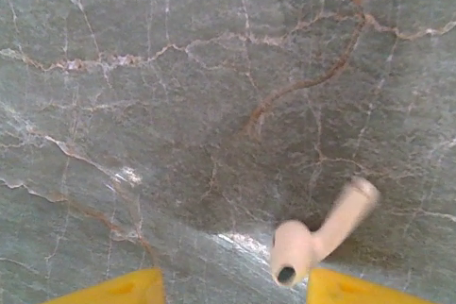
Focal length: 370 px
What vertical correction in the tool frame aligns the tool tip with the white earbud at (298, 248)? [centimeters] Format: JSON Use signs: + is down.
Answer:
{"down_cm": -0.7}
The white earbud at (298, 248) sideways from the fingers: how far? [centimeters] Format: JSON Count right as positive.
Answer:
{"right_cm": 1.6}
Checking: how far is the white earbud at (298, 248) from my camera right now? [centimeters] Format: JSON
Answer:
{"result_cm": 9.5}
